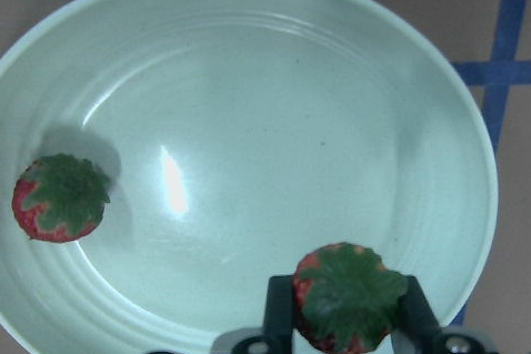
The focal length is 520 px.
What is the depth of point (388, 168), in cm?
20.5
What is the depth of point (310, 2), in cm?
15.9
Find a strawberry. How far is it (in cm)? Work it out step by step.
Pixel: (60, 196)
Edges: (55, 241), (67, 154)
Size in the image = √((67 - 55)² + (241 - 154)²) = 88 px
Actual size ≈ 3.0 cm
Depth = focal length · actual size / size in the image = 520 · 3.0 / 88 = 17.7 cm
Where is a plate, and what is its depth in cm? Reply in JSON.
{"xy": [268, 119], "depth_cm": 19.1}
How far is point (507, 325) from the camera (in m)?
0.268
